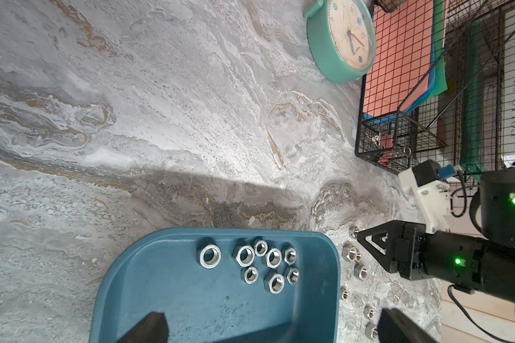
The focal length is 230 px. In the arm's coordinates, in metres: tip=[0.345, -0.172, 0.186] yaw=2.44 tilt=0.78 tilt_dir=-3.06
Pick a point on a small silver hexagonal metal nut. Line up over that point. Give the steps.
Small silver hexagonal metal nut: pixel (273, 257)
Where the gripper would land: (179, 250)
Gap right in the image ≈ 0.117 m
Gap up in the image ≈ -0.022 m
Image right, in the arm's axes = (cos(yaw), sin(yaw)) = (cos(2.44), sin(2.44)) = (-0.764, 0.645)
Image up, in the arm's axes = (-sin(yaw), cos(yaw)) = (-0.645, -0.764)
Move = gap right × image right + gap up × image up = 0.117 × (-0.764, 0.645) + (-0.022) × (-0.645, -0.764) = (-0.075, 0.092) m
Goal = tip + move = (0.345, -0.172) + (-0.075, 0.092) = (0.270, -0.080) m
Length of the move = √((-0.075)² + 0.092²) = 0.119 m
Lined up before the move (within 0.02 m)? 0.119 ≥ 0.02, so no
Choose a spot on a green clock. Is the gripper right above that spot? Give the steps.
Green clock: pixel (340, 28)
Where the gripper would land: (179, 250)
Gap right in the image ≈ 0.214 m
Gap up in the image ≈ 0.288 m
Image right, in the arm's axes = (cos(yaw), sin(yaw)) = (cos(2.44), sin(2.44)) = (-0.764, 0.645)
Image up, in the arm's axes = (-sin(yaw), cos(yaw)) = (-0.645, -0.764)
Move = gap right × image right + gap up × image up = 0.214 × (-0.764, 0.645) + 0.288 × (-0.645, -0.764) = (-0.349, -0.082) m
Goal = tip + move = (0.345, -0.172) + (-0.349, -0.082) = (-0.004, -0.254) m
Length of the move = √((-0.349)² + (-0.082)²) = 0.359 m
Lined up (within 0.02 m)? 0.359 ≥ 0.02, so no
